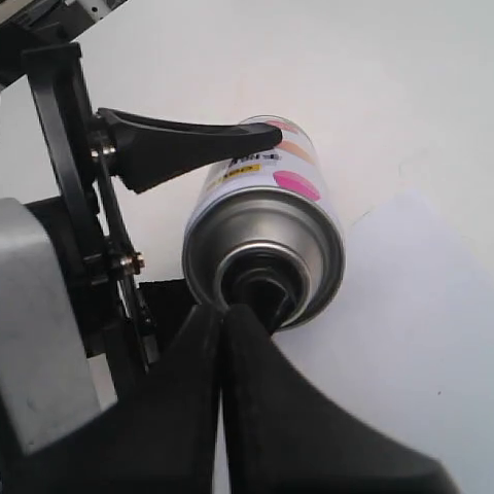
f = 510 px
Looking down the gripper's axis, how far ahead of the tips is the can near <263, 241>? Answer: 5.4 centimetres.
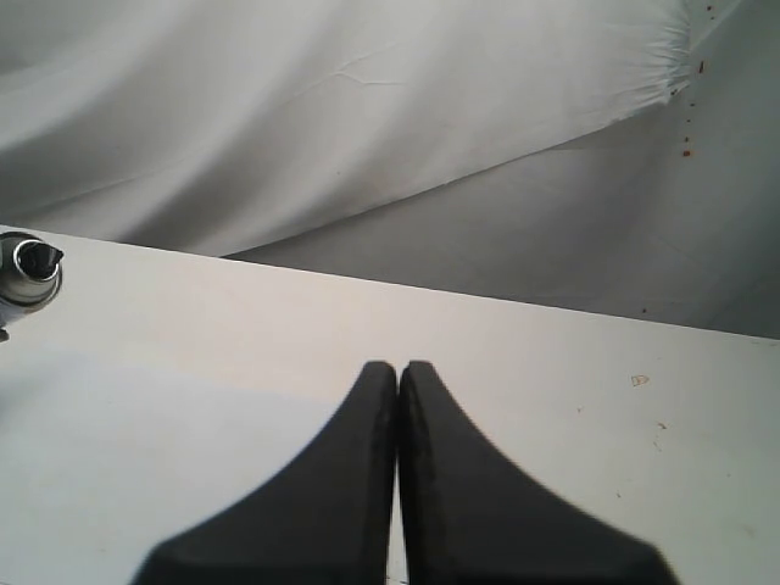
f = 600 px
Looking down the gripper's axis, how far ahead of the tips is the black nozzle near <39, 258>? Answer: 31.4 centimetres.
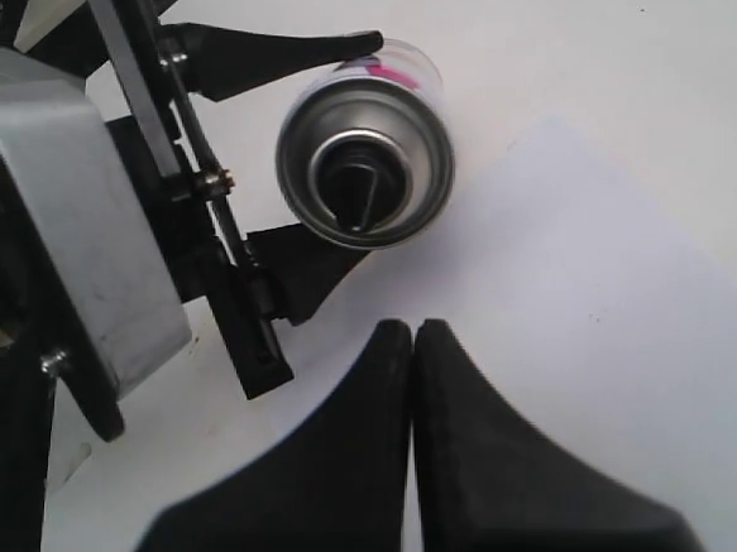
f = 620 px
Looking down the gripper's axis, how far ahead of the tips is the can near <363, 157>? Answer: 8.0 centimetres.
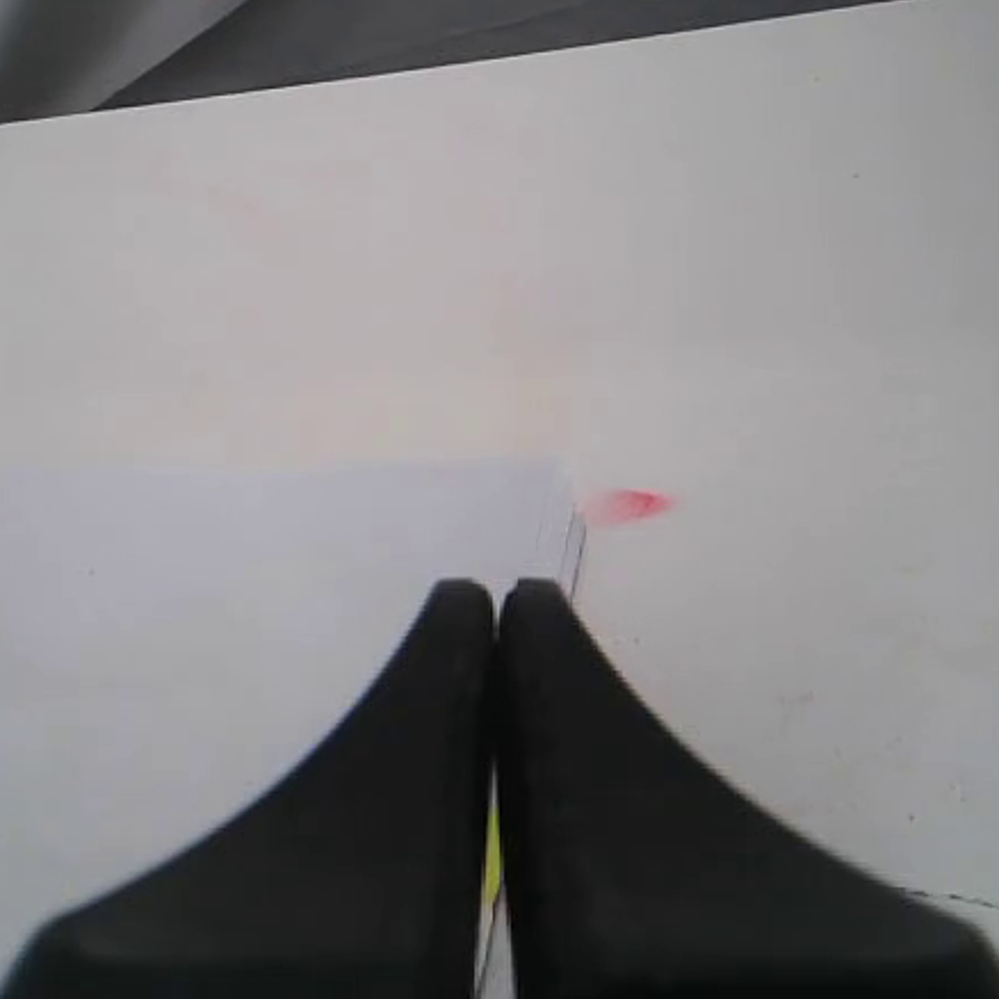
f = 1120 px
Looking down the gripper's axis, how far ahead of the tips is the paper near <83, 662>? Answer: 28.3 centimetres.
